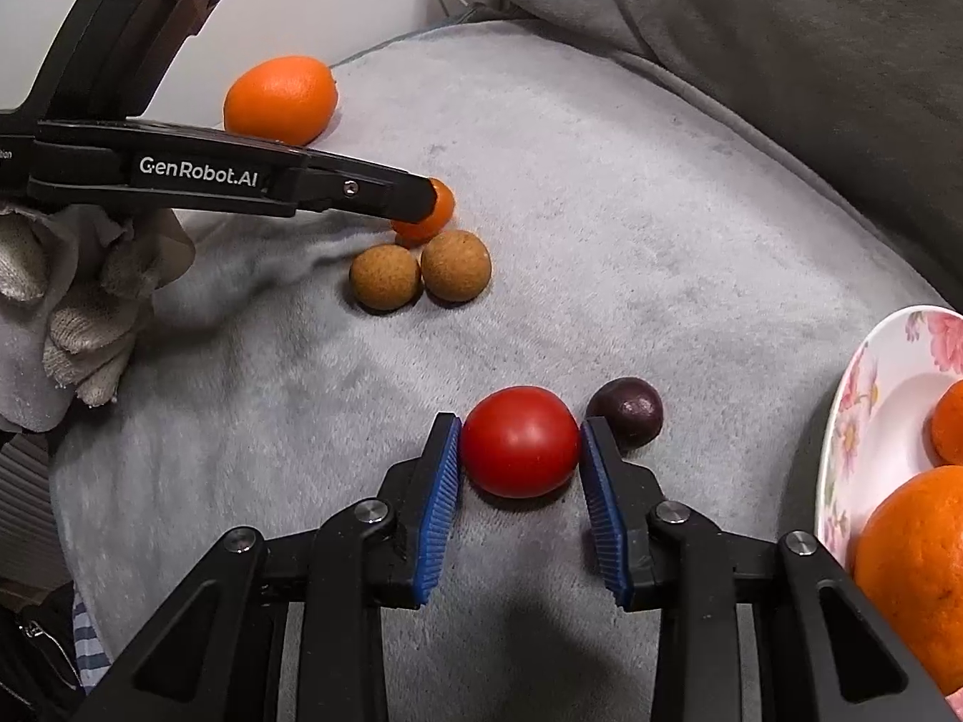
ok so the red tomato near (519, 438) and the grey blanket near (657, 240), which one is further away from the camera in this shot the grey blanket
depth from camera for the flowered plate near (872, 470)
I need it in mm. 109mm
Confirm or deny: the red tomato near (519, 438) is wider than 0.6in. yes
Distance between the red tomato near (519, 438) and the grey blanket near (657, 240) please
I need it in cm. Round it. 12cm
